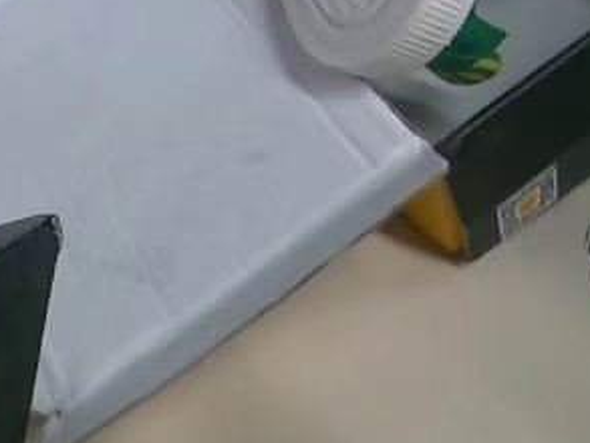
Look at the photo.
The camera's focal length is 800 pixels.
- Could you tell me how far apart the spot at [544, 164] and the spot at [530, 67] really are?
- Close to 3.9 centimeters.
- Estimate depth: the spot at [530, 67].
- Around 23.4 centimeters.
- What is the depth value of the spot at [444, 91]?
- It's 23.2 centimeters away.
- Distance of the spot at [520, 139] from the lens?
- About 24.3 centimeters from the camera.
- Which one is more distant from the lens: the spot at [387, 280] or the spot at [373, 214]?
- The spot at [387, 280] is further away.
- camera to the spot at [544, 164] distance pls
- Its depth is about 26.0 centimeters.
